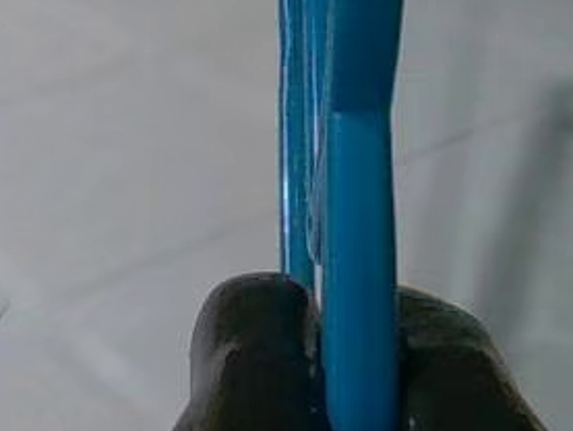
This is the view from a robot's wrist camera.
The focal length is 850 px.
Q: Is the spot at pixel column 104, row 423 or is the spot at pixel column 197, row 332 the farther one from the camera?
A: The spot at pixel column 104, row 423
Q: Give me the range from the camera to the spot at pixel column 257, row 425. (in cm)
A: 6.4 centimetres
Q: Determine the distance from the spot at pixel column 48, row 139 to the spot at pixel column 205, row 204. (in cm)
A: 6.1 centimetres
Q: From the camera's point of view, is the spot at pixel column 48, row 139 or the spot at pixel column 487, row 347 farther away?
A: The spot at pixel column 48, row 139
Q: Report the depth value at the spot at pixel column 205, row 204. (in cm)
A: 23.3 centimetres
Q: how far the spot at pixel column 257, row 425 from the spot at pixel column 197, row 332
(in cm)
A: 2.4 centimetres
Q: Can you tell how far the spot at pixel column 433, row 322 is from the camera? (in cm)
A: 7.8 centimetres
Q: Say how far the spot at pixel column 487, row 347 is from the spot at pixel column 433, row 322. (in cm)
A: 0.5 centimetres
